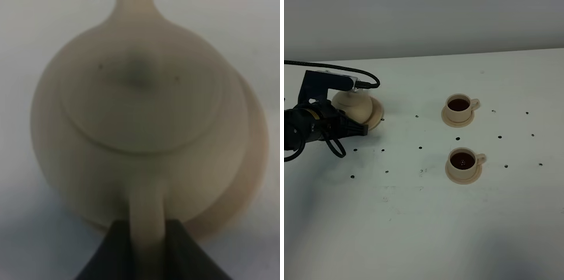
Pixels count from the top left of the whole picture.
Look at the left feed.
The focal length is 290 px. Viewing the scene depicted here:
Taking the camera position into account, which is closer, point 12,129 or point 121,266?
point 121,266

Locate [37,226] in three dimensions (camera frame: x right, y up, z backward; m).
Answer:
(-0.048, -0.040, -0.137)

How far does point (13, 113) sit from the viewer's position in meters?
0.155

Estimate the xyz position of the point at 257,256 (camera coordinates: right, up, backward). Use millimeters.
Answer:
(51, -50, -129)

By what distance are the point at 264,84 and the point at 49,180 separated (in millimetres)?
121

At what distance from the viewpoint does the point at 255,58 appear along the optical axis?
158 mm

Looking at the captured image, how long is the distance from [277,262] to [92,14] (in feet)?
0.531

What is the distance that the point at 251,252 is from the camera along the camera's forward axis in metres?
0.130

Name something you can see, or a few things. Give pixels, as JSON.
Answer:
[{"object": "teapot", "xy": [140, 116]}]

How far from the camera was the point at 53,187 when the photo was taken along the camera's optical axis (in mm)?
141

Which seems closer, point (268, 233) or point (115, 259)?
point (115, 259)

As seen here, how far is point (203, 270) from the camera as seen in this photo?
80 mm

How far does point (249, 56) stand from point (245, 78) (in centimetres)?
1.4

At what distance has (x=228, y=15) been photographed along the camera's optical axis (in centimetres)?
16.4

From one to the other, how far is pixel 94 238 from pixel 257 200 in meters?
0.078

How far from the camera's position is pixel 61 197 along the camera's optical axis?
5.49 inches

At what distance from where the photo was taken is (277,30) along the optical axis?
161mm
